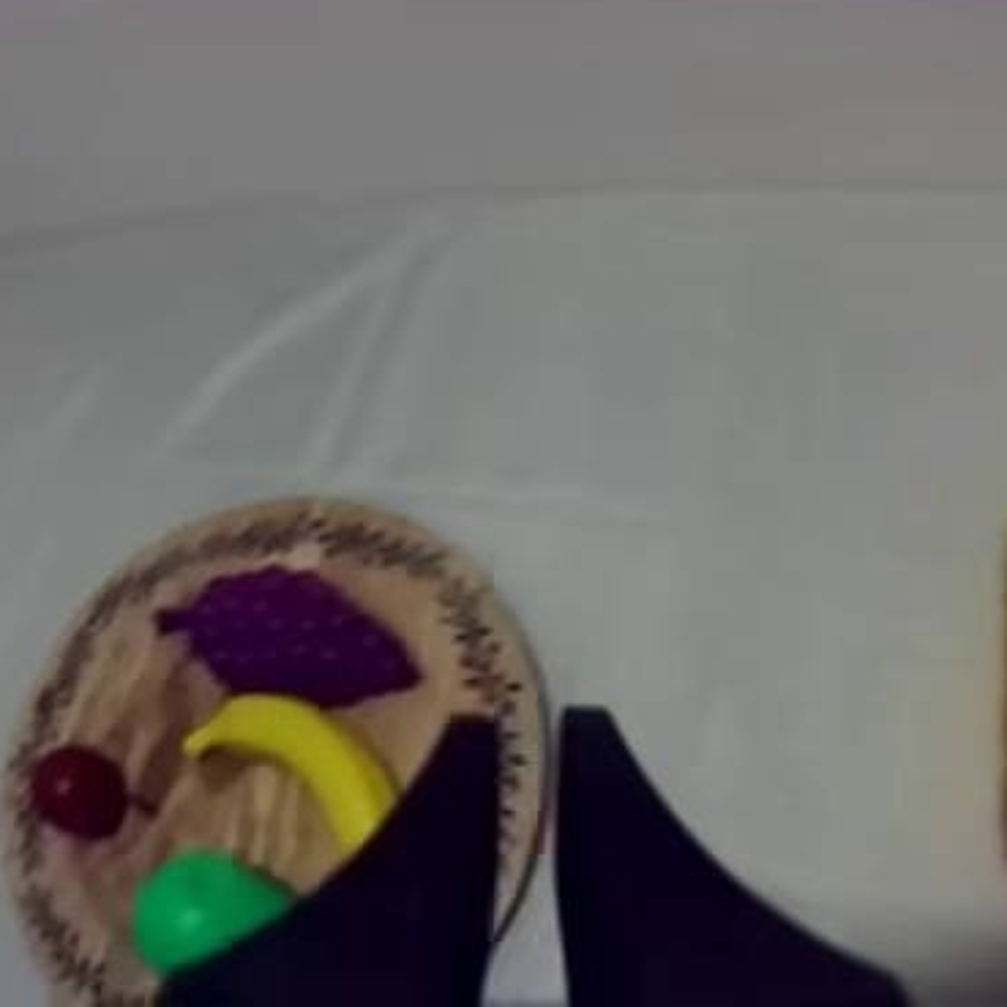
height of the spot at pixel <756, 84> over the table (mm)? It's 70 mm up.
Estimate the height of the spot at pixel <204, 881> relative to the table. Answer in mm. Its height is 47 mm.
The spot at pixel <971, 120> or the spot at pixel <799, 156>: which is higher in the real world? The spot at pixel <971, 120> is higher.
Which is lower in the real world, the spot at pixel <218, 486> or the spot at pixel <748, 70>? It's the spot at pixel <218, 486>.
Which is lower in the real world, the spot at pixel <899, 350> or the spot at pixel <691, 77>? It's the spot at pixel <899, 350>.
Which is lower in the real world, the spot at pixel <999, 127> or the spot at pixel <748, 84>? The spot at pixel <999, 127> is lower.
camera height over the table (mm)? The camera is at 438 mm.
